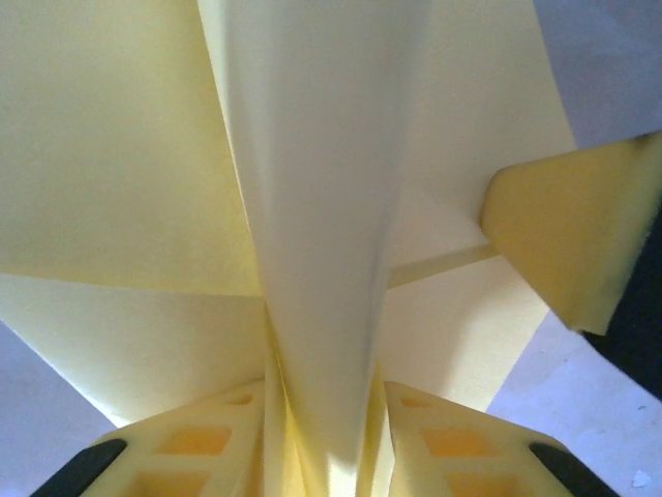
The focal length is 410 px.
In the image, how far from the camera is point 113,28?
0.078 meters

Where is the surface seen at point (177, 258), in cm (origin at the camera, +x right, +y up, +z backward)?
(-3.2, -0.1, -8.9)

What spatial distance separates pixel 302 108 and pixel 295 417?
7.0cm

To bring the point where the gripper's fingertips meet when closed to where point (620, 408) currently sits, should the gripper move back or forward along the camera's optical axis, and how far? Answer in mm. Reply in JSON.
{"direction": "forward", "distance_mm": 37}

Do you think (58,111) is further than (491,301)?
No

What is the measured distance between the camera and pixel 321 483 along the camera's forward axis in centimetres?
9.4

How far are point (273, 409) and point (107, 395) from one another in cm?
4.0

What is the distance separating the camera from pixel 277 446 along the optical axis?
86 millimetres

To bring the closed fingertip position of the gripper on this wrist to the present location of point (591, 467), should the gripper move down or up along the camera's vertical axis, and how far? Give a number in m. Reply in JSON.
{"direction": "down", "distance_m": 0.037}

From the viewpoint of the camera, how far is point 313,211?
9.4 cm

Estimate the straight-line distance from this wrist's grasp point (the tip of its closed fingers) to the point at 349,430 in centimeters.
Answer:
0.8

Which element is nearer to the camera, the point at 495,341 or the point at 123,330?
the point at 123,330

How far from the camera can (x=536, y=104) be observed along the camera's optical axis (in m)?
0.102

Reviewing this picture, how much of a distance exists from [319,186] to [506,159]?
0.049m

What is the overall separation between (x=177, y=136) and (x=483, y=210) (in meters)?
0.071

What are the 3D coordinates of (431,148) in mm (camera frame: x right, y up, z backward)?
(26, 25, -97)

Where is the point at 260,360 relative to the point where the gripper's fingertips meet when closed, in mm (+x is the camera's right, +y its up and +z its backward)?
(-16, 8, -4)

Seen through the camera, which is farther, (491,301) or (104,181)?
(491,301)

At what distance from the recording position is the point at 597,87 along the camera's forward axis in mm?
106

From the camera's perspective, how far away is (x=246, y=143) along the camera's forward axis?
3.46 inches

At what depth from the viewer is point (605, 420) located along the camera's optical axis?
13.0 cm

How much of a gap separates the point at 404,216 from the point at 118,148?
6.5 cm

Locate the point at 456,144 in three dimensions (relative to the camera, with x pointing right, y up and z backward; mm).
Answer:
(32, 26, -98)

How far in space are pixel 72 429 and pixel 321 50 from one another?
0.101m

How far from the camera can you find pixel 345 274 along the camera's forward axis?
0.312 ft
